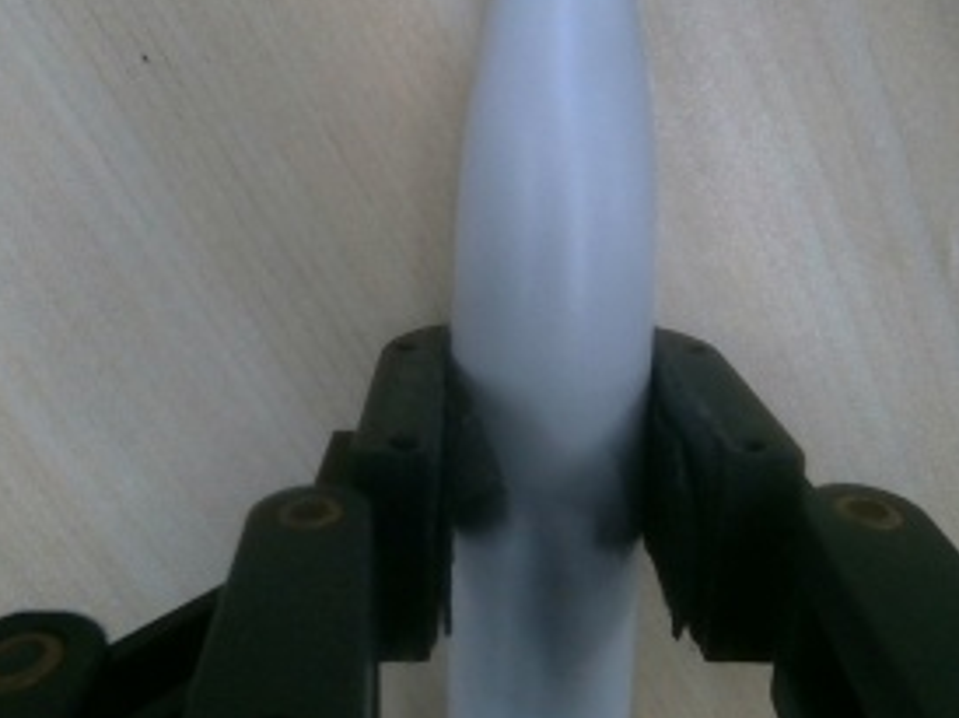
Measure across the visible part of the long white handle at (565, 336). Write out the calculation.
Physical size ~ 2.1 cm
Edges: (453, 336), (649, 336)
Size in pixels = 649 - 453 = 196 px
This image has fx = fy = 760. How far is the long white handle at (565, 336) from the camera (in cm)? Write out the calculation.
Depth = focal length * physical size / size in pixels = 760 * 2.1 / 196 = 8.1 cm
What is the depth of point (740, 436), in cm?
7.1
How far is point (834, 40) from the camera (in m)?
0.101
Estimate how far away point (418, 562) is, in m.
0.072
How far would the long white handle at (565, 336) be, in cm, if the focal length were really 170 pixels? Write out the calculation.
Depth = focal length * physical size / size in pixels = 170 * 2.1 / 196 = 1.8 cm
